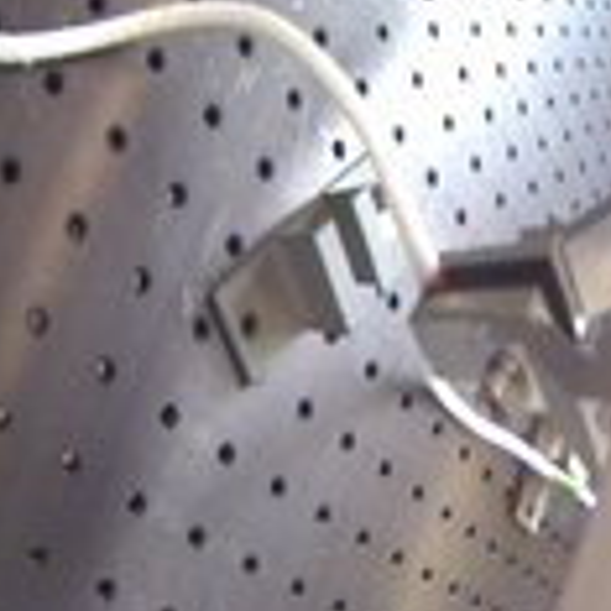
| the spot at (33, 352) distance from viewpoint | 15.0 centimetres |
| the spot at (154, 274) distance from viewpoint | 17.3 centimetres |
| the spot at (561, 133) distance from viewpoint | 31.8 centimetres |
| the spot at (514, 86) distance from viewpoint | 28.6 centimetres |
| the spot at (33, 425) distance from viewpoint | 15.1 centimetres |
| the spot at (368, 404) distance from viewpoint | 22.7 centimetres |
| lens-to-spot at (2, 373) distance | 14.5 centimetres |
